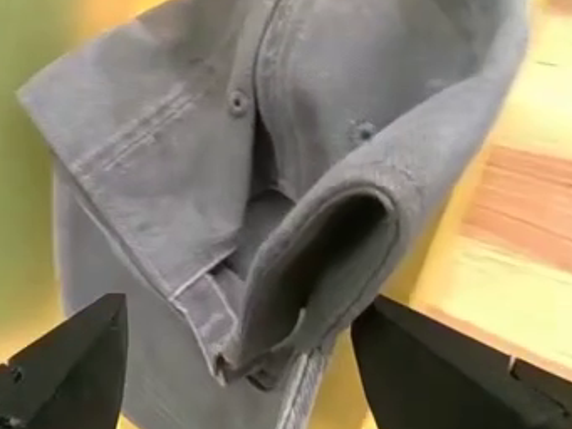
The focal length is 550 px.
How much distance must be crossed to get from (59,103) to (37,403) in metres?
0.175

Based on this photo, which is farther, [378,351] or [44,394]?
[378,351]

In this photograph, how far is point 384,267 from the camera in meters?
0.102

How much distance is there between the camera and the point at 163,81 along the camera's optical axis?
0.206 meters

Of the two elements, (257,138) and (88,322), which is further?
(257,138)

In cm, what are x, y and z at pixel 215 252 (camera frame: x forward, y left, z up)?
(20.4, 2.7, -1.4)

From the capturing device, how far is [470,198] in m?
0.190

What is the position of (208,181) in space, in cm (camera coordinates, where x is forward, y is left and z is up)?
(20.4, 3.0, 1.2)

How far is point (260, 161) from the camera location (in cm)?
20.3

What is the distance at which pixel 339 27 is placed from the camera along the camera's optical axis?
16.7 centimetres

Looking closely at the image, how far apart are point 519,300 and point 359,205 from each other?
106mm

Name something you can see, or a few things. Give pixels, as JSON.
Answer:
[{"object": "folded brim", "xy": [324, 260]}]

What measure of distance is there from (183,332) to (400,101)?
12.1cm

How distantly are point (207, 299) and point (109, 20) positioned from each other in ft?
0.456

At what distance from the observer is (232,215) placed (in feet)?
0.667

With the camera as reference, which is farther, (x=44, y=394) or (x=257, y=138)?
(x=257, y=138)

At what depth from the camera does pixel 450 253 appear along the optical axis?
0.636 ft

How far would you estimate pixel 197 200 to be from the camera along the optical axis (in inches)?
8.08
